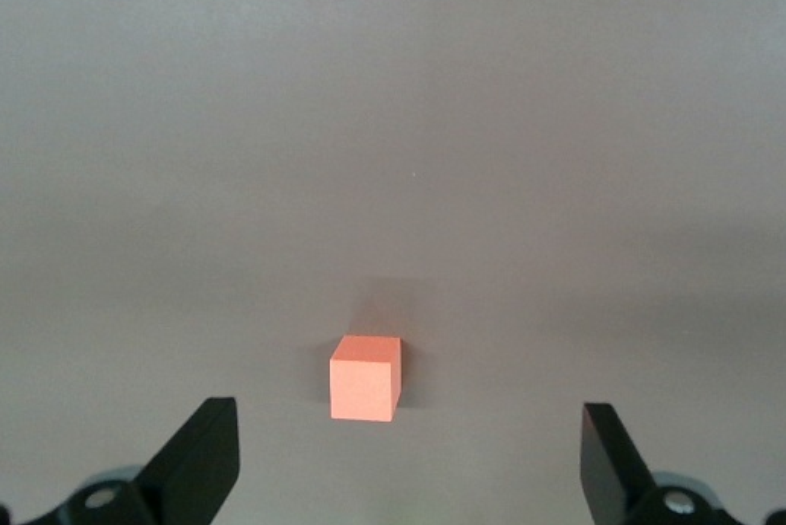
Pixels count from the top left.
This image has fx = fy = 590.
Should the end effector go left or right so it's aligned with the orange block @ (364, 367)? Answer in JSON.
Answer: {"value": "left"}
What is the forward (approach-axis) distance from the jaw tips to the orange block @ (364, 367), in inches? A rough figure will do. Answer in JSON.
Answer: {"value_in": 15}
